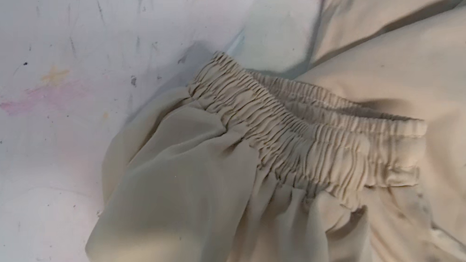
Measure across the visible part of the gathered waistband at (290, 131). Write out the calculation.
Real size ≈ 13.9 cm
Edge pixels: (194, 99), (417, 174)
Apparent size = √((417 - 194)² + (174 - 99)²) = 235 px
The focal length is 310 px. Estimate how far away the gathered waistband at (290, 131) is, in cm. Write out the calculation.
Depth = focal length · real size / apparent size = 310 · 13.9 / 235 = 18.3 cm
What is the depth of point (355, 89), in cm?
21.9
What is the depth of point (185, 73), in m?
0.253
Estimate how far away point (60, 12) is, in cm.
26.3
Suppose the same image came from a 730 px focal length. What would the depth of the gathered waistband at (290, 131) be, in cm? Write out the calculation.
Depth = focal length · real size / apparent size = 730 · 13.9 / 235 = 43.2 cm
